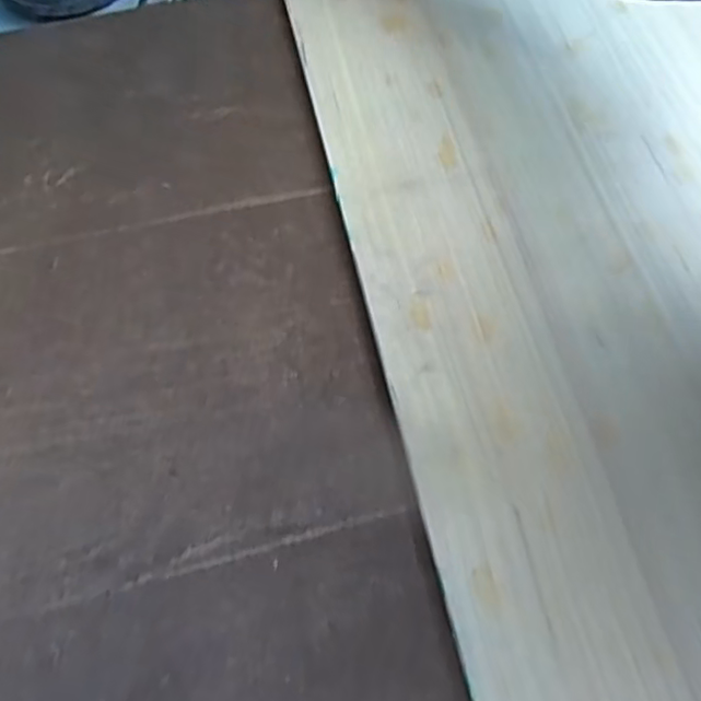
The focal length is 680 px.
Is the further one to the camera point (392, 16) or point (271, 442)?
point (392, 16)

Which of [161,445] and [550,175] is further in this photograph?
[550,175]

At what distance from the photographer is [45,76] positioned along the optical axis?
1.823 ft

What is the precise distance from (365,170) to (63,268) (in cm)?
21.7

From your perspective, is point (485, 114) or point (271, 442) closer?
point (271, 442)

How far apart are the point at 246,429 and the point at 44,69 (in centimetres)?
36.3

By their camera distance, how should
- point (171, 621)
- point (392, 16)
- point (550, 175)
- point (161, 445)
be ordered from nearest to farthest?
1. point (171, 621)
2. point (161, 445)
3. point (550, 175)
4. point (392, 16)

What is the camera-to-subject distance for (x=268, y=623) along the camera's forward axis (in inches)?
14.70

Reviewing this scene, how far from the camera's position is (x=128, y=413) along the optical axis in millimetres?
427

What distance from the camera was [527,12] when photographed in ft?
1.716

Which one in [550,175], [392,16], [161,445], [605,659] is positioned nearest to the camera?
[605,659]

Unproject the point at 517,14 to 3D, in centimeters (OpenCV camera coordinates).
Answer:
(13.6, -27.4, 52.5)

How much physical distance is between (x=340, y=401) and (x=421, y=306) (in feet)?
0.254

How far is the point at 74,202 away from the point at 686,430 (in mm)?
435

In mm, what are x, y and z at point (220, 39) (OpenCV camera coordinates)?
(-110, -262, 563)

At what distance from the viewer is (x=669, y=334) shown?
406 millimetres

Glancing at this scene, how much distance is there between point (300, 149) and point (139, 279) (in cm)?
15.2

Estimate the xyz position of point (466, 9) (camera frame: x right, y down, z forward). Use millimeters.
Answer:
(95, -281, 533)

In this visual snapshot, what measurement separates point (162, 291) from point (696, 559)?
0.357 metres

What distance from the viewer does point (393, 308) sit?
426 mm

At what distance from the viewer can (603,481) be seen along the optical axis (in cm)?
37.5

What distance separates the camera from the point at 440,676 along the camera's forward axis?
35.5cm

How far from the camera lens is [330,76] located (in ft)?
1.677
